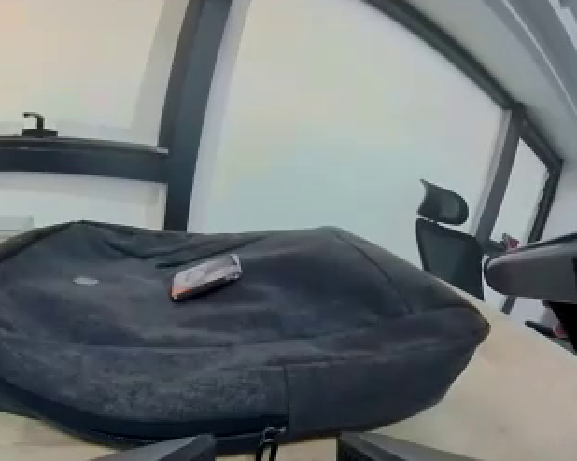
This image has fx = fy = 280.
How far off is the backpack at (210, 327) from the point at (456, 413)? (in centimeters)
Roughly 23.3cm

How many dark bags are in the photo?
There is one dark bag.

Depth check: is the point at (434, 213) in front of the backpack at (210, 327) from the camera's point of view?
No

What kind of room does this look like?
It looks like an office with large glass panels in dark frames.

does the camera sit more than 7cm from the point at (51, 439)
Yes

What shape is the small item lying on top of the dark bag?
It is roughly rectangular.

